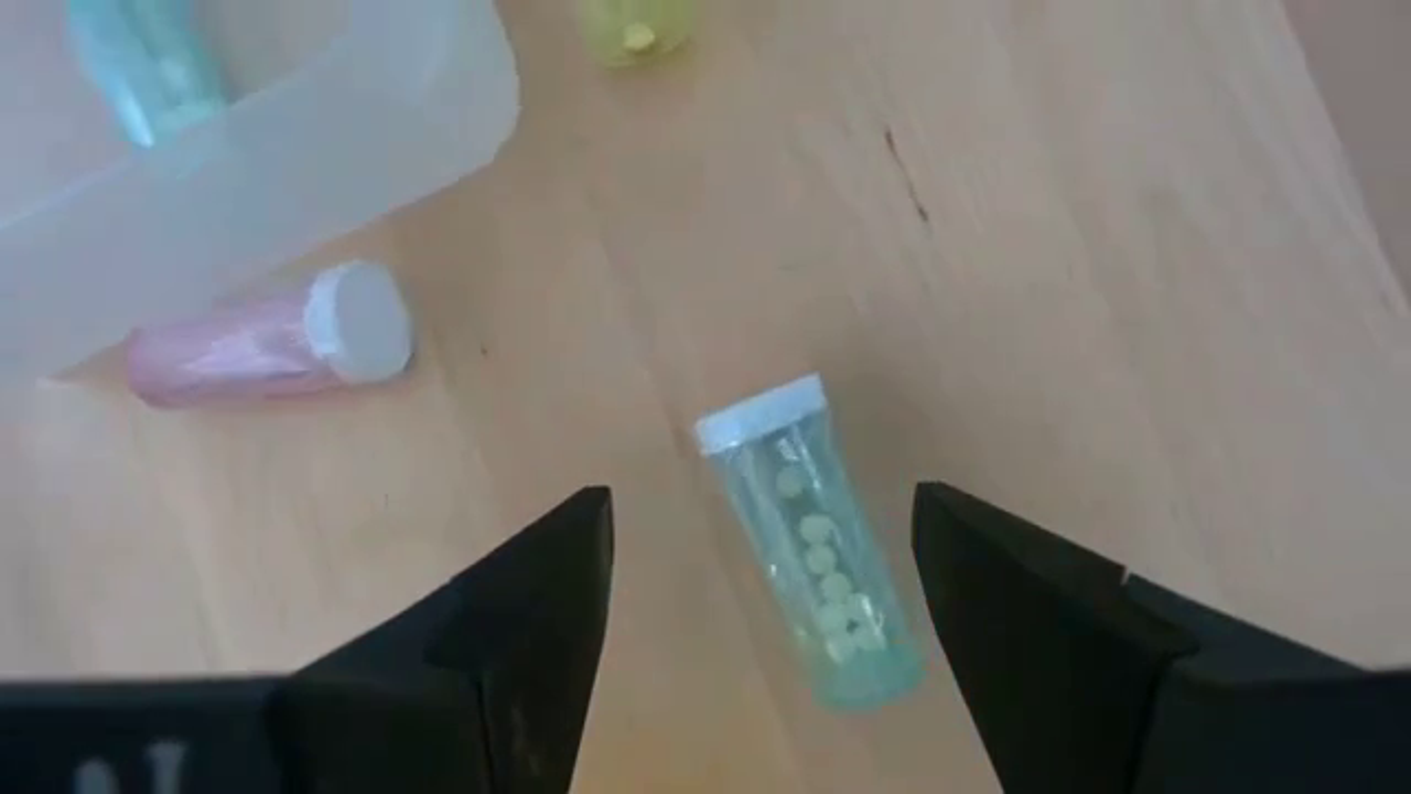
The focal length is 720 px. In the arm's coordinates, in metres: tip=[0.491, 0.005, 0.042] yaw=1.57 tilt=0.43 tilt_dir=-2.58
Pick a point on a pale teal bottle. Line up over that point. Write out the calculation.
Pale teal bottle: at (766, 440)
Where the gripper would land: (793, 501)
Gap right in the picture ~ -0.005 m
Gap up in the picture ~ 0.011 m
Picture right, in the arm's axes = (cos(yaw), sin(yaw)) = (cos(1.57), sin(1.57)) = (0.001, 1.000)
Picture up, in the arm's axes = (-sin(yaw), cos(yaw)) = (-1.000, 0.001)
Move = gap right * picture right + gap up * picture up = -0.005 * (0.001, 1.000) + 0.011 * (-1.000, 0.001) = (-0.011, -0.005) m
Goal = tip + move = (0.491, 0.005) + (-0.011, -0.005) = (0.480, 0.000) m
Length of the move = sqrt((-0.011)**2 + (-0.005)**2) = 0.012 m
Lined up before moving (within 0.02 m)? 0.012 < 0.02, so yes
